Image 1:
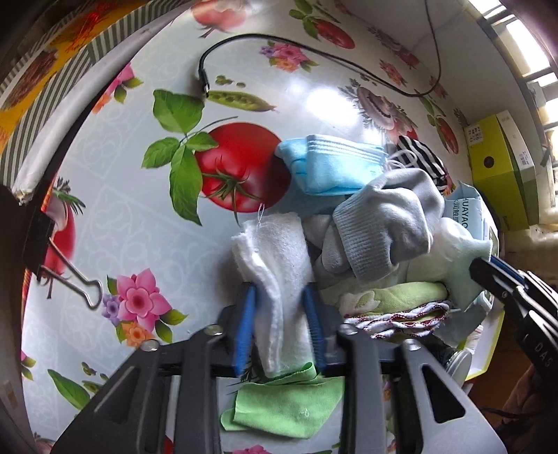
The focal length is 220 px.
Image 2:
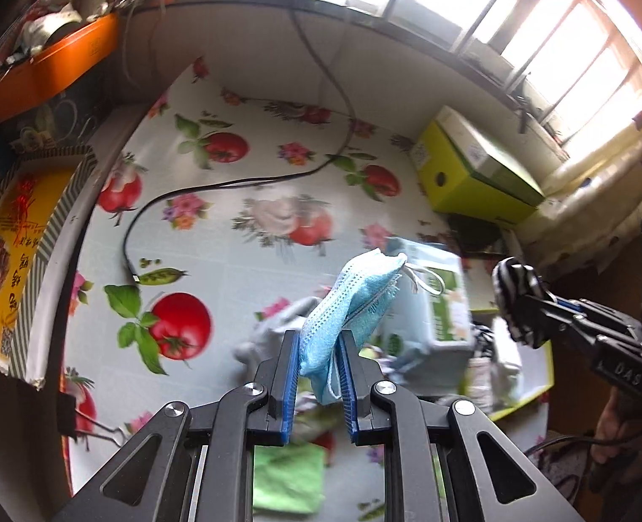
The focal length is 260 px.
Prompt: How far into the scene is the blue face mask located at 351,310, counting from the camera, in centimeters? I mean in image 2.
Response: Roughly 12.3 cm.

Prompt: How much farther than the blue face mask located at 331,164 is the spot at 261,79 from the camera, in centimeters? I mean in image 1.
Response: My estimate is 3.3 cm.

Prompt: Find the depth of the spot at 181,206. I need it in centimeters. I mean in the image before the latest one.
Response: Approximately 12.4 cm.

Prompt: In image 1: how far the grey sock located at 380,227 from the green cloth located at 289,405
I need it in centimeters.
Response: It comes to 14.0 cm.

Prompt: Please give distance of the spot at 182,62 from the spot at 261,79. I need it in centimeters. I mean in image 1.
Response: About 7.2 cm apart.

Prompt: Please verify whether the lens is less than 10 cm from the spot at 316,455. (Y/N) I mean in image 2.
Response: N.

